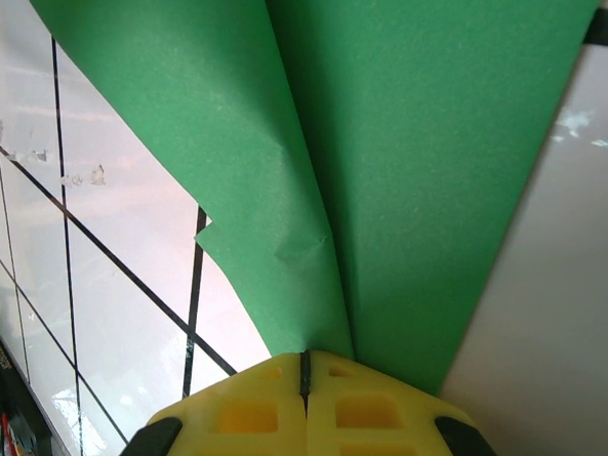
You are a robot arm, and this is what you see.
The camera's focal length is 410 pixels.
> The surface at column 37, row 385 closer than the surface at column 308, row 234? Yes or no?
no
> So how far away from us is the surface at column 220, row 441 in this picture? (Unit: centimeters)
6 centimeters
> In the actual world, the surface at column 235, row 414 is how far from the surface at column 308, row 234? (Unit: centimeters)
4 centimeters
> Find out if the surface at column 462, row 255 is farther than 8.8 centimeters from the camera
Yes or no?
no
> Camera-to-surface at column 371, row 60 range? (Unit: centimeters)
7 centimeters
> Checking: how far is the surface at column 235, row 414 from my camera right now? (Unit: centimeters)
7 centimeters
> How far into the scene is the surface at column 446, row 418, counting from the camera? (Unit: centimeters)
6 centimeters
